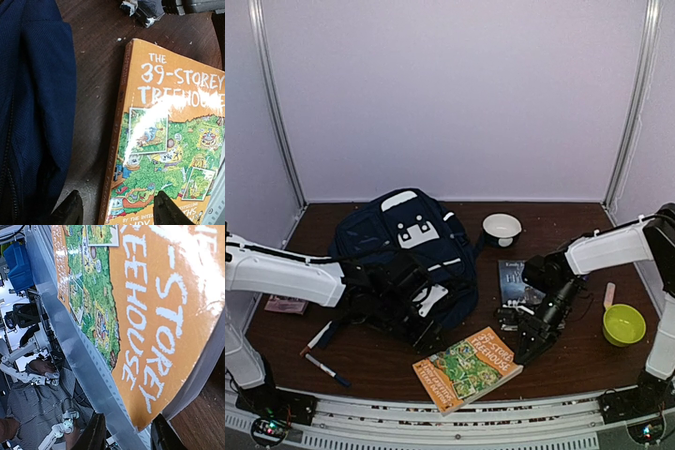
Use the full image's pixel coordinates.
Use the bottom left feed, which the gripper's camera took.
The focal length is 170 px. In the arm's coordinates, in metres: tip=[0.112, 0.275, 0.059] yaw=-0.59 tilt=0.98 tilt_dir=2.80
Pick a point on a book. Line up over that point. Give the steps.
Book: at (163, 308)
Where the gripper would land: (133, 417)
Error right in the image: about -0.004 m
Error up in the image: about 0.066 m
Image right, in the arm's axes = (cos(yaw), sin(yaw)) = (cos(-0.59), sin(-0.59)) = (0.831, -0.556)
Image up, in the arm's axes = (-sin(yaw), cos(yaw)) = (0.556, 0.831)
Move = error right * image right + error up * image up = -0.004 * (0.831, -0.556) + 0.066 * (0.556, 0.831) = (0.033, 0.057) m
Target = tip + move = (0.112, 0.275) + (0.033, 0.057) = (0.145, 0.332) m
Length of the move = sqrt(0.033^2 + 0.057^2) = 0.066 m
Lined up already (within 0.02 m)? 0.066 >= 0.02, so no
